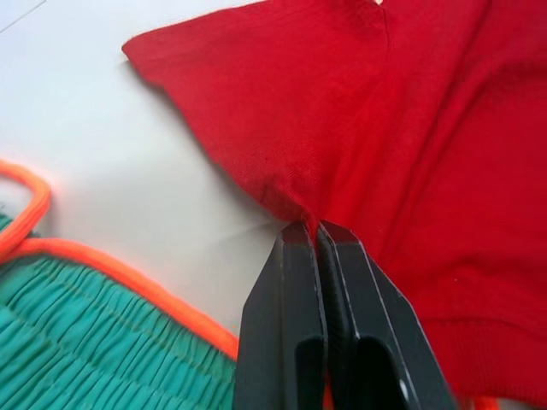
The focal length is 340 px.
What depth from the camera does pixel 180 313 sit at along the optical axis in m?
0.089

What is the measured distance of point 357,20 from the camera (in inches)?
6.11

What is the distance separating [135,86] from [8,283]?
10.0cm

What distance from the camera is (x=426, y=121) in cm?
12.0

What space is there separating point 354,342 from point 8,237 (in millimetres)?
94

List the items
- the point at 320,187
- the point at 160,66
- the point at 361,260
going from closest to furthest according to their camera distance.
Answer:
the point at 361,260, the point at 320,187, the point at 160,66

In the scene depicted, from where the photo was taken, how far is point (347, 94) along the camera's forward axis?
0.129 metres

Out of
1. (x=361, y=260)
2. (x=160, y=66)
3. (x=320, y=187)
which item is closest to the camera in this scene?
(x=361, y=260)

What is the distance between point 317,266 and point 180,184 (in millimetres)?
65

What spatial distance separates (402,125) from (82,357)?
4.72 inches

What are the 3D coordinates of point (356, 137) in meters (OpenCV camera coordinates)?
(0.029, -0.023, 0.115)

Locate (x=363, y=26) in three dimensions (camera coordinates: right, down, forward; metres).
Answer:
(0.042, -0.082, 0.153)

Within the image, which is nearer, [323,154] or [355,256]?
[355,256]

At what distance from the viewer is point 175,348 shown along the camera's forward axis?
8.6cm

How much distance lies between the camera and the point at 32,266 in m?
0.092

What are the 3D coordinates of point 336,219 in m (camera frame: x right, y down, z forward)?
(0.018, 0.004, 0.099)

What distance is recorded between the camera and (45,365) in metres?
0.078

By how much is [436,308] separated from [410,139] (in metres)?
0.058

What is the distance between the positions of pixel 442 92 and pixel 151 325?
0.130 m

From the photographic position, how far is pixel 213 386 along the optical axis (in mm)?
84

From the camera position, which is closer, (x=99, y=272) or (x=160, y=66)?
(x=99, y=272)

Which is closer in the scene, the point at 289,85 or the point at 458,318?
the point at 458,318

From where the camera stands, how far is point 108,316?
0.086 m
